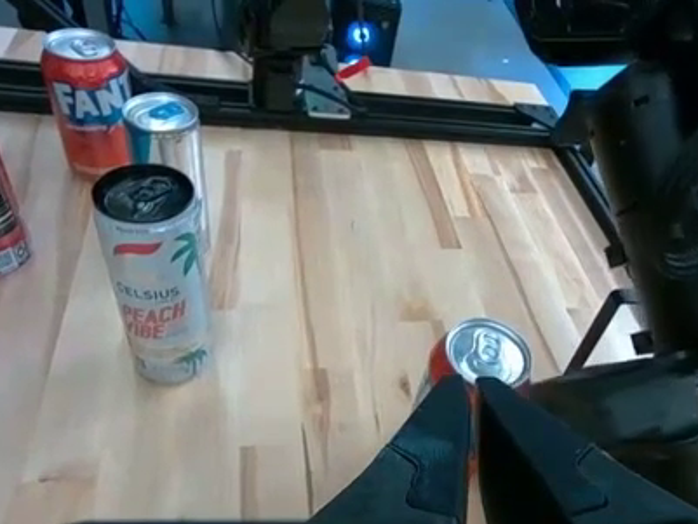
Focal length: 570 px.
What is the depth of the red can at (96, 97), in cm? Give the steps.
Real size ≈ 6.8 cm
Opposite edges: (52, 110), (129, 89)
Apparent size = √((129 − 52)² + (110 − 89)²) = 80 px
Distance = focal length × real size / apparent size = 570 × 6.8 / 80 = 48.5 cm
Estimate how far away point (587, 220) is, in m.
0.679
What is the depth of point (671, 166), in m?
0.219
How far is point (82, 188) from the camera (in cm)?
53.6
